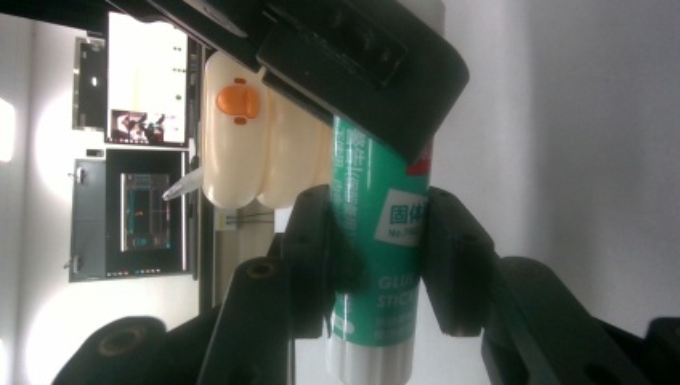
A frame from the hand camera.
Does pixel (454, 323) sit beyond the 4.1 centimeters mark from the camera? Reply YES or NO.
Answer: YES.
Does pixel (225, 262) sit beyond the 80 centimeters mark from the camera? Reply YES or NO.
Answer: YES.
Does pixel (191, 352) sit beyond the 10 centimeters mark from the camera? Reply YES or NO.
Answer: NO.
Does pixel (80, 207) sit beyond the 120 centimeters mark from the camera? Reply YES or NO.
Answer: YES.
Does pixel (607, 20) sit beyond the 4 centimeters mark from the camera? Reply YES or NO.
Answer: YES.
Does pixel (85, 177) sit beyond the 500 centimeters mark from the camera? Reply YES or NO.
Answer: NO.
